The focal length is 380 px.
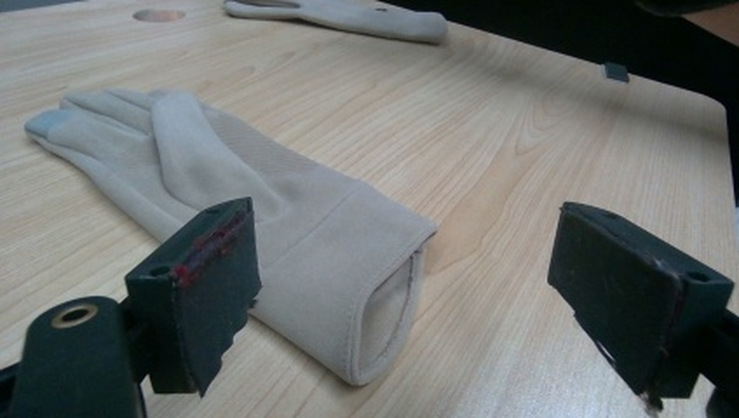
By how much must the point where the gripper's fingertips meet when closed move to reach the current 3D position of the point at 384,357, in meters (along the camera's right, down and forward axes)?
(-0.004, 0.047, 0.026)

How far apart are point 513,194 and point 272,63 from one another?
23.2cm

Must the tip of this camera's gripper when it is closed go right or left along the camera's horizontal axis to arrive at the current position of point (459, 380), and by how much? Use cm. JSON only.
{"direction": "right", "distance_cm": 2.3}

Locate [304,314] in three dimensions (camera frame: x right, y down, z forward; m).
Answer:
(-0.025, 0.040, 0.142)

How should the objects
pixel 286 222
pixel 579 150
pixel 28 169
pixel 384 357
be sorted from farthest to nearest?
pixel 579 150
pixel 28 169
pixel 286 222
pixel 384 357

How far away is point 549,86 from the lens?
0.346 m

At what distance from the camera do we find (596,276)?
0.082 m

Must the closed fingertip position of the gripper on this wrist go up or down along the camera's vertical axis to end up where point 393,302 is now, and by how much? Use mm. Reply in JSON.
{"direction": "down", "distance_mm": 32}

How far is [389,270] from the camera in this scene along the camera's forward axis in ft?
0.499

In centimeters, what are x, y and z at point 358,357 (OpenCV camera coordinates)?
(-0.4, 5.2, 13.1)

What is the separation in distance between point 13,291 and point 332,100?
213 millimetres

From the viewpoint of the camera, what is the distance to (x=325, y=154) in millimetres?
234

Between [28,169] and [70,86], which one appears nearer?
[28,169]

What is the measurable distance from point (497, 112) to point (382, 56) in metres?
0.131

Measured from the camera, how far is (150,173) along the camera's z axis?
202mm

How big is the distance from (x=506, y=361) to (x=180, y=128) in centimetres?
19.3

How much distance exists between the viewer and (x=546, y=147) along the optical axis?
26.5 cm

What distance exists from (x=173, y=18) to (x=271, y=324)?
38.6 cm

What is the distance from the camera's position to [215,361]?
0.076 m

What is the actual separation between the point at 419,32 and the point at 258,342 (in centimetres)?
36.2

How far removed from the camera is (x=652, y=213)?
22.0 centimetres

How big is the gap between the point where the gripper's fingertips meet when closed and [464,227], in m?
0.092

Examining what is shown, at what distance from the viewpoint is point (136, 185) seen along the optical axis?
0.195 m

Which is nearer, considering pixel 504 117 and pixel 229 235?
pixel 229 235

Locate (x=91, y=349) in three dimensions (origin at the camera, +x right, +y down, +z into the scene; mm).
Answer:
(-41, 21, 55)

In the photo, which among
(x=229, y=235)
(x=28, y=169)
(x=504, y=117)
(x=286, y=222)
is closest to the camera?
(x=229, y=235)
